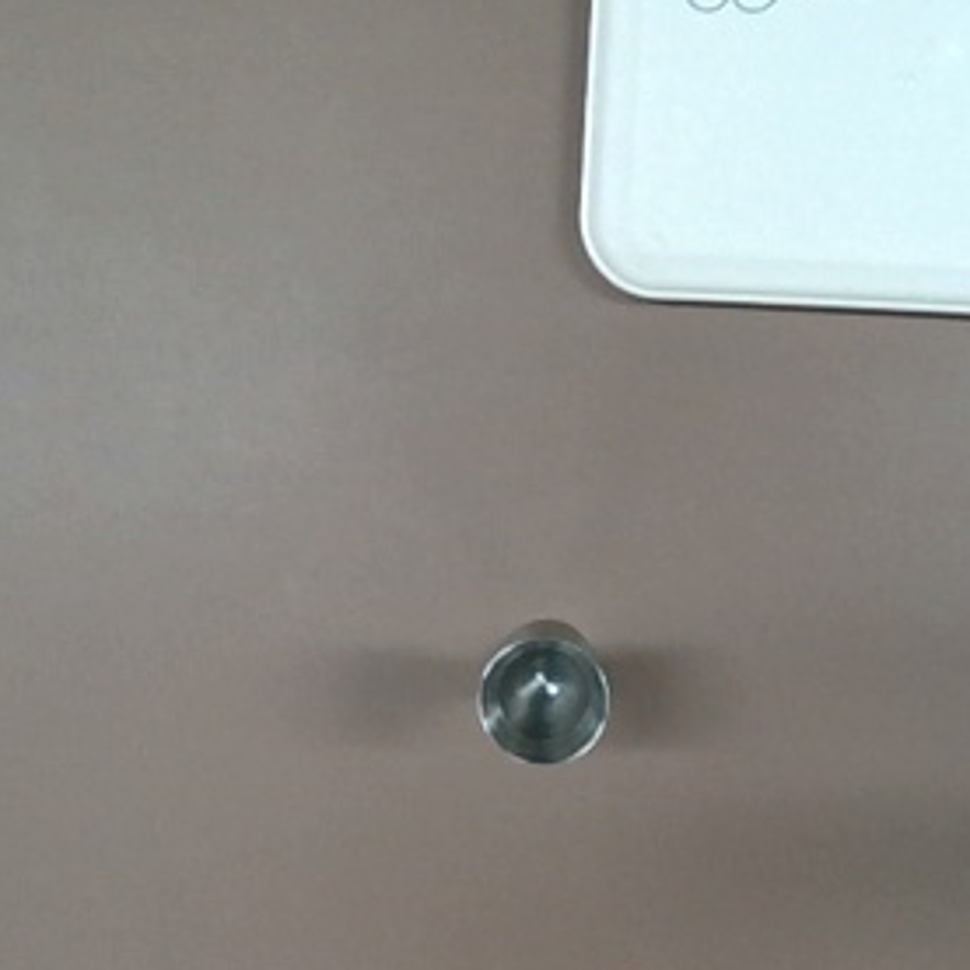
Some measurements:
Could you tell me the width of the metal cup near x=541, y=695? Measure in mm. Close to 53mm.
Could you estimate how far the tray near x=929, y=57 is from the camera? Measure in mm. It's 571mm away.
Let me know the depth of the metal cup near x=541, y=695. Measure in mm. Estimated at 507mm.
